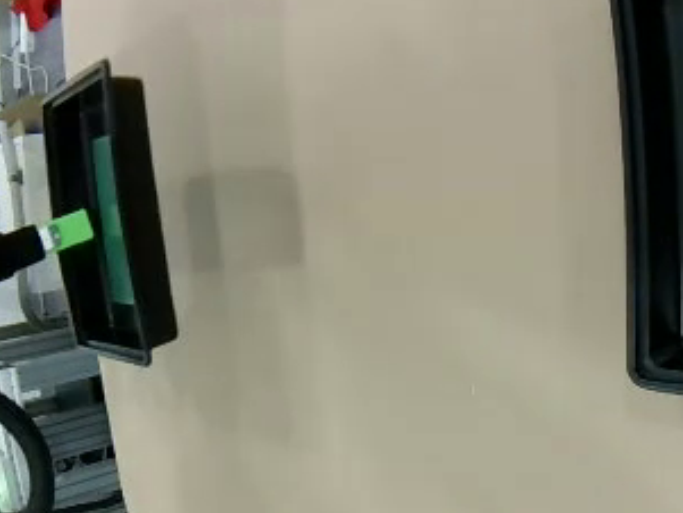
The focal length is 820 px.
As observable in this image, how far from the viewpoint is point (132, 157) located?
498 mm

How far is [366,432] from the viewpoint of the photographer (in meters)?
0.503

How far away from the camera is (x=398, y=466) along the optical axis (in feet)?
1.593

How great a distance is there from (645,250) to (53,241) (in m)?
0.397

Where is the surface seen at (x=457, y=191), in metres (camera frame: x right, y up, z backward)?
(0.061, 0.035, -0.426)

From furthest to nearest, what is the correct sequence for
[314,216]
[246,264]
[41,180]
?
[41,180] > [246,264] > [314,216]

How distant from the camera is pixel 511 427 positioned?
0.416 m

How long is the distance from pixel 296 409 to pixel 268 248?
113mm

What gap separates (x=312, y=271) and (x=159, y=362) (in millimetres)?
238

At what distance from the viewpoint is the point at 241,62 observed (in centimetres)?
55.6

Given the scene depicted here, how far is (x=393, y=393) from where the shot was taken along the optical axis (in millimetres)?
480

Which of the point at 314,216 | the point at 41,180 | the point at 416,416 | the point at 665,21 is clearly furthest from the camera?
the point at 41,180

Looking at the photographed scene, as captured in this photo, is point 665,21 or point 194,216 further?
point 194,216

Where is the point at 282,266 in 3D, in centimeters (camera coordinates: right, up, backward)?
(-4.0, -0.6, -54.8)

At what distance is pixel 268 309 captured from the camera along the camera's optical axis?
56.6 centimetres

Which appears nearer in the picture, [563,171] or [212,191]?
[563,171]

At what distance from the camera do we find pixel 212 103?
0.589 metres

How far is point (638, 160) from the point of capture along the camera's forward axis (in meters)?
0.313

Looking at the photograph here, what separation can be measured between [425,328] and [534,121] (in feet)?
0.446

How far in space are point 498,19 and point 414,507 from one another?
0.289m

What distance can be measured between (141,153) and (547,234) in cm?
26.0

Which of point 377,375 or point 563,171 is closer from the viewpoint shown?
point 563,171

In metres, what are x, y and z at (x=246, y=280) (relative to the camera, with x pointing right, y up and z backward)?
(-0.069, -0.016, -0.583)
